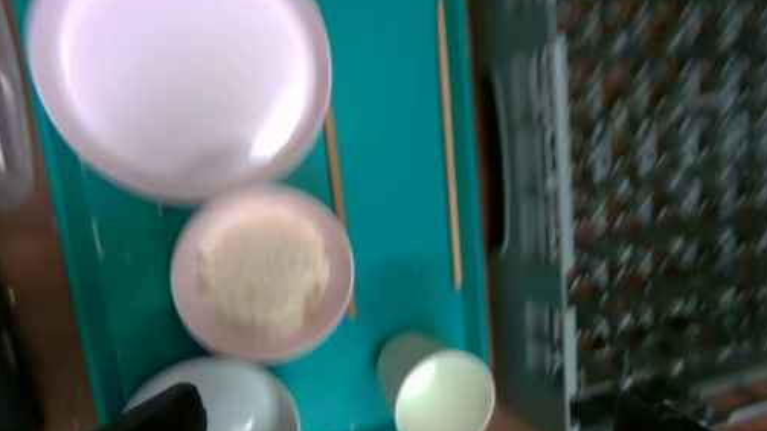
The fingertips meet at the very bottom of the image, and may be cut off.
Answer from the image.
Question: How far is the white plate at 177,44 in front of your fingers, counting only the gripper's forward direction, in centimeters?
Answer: About 29.0 centimeters.

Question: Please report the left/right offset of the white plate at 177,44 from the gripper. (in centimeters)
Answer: Left by 16.2 centimeters.

